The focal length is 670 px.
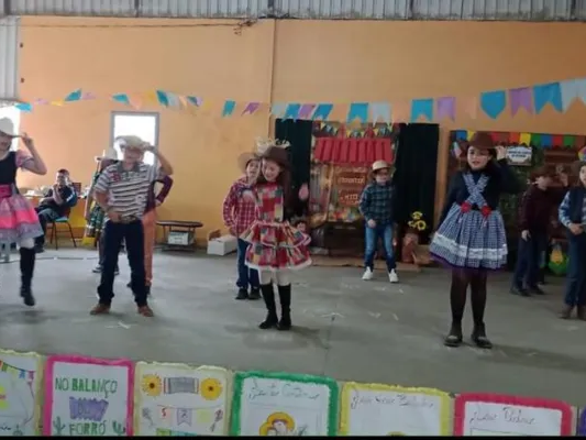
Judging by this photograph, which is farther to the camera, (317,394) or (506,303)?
(506,303)

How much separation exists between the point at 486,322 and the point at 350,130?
439cm

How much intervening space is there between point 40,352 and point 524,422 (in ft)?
7.52

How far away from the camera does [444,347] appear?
397 cm

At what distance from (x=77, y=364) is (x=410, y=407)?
51.5 inches

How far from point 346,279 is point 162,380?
422 centimetres

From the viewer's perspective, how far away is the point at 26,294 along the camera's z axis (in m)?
4.60

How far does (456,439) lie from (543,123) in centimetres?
687

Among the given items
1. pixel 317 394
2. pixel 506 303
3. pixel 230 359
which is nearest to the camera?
pixel 317 394

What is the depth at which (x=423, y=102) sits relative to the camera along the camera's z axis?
8259 millimetres

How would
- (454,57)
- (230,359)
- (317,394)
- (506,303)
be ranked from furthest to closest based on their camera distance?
(454,57) > (506,303) > (230,359) > (317,394)

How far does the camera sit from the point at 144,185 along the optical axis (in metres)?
4.45

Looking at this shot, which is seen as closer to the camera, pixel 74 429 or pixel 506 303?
pixel 74 429

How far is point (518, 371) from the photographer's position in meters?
3.52

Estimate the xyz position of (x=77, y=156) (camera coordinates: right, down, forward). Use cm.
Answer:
(-298, -88, 922)

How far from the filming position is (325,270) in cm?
746

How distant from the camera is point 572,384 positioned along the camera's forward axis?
131 inches

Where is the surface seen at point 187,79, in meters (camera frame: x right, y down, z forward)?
(-1.42, -1.89, 9.04)

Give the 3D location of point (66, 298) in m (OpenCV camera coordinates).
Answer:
(-1.69, 0.59, 4.97)

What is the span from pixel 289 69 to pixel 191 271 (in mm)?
3393

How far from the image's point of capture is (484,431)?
250 cm

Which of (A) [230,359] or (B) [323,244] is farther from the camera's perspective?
(B) [323,244]

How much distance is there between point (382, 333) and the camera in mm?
4269
